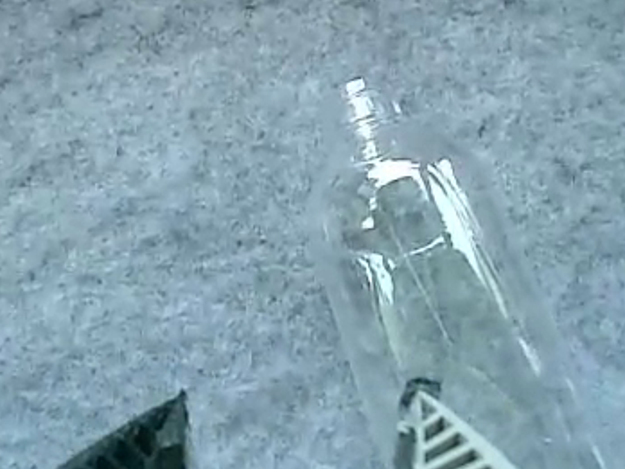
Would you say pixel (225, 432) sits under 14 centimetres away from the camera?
No.
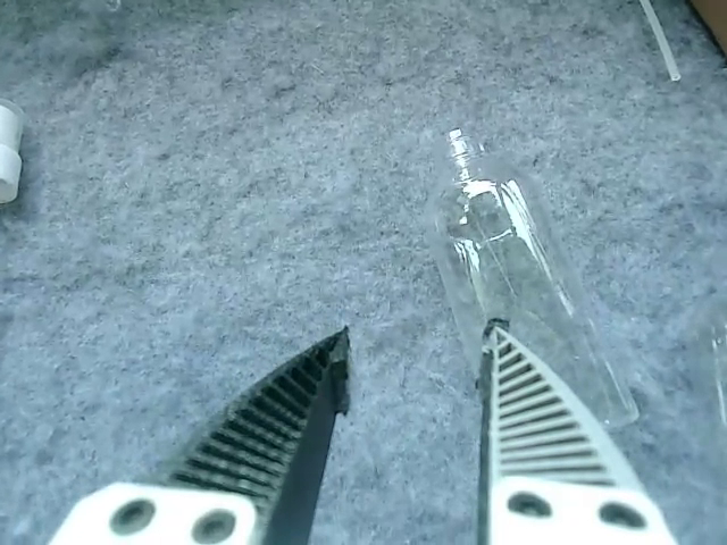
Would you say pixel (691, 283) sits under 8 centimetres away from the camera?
No.
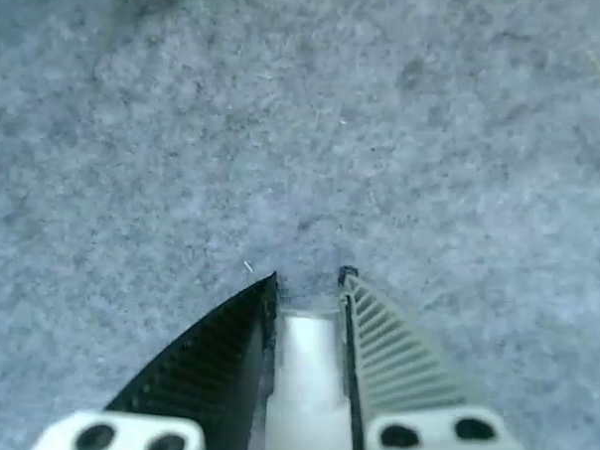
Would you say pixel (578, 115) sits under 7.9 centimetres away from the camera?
No.
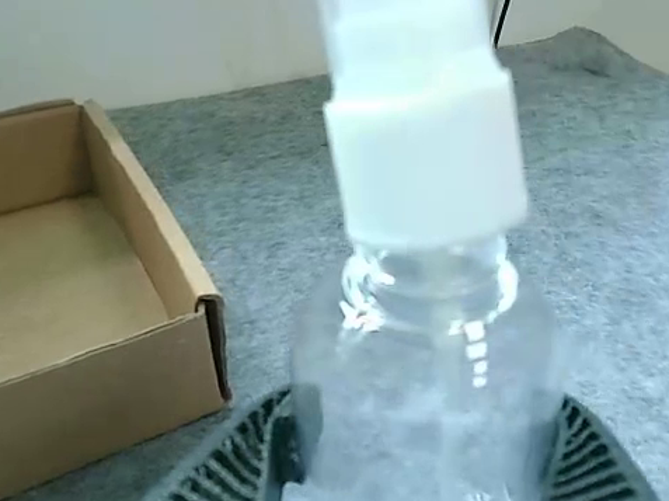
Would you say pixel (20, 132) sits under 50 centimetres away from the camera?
Yes.
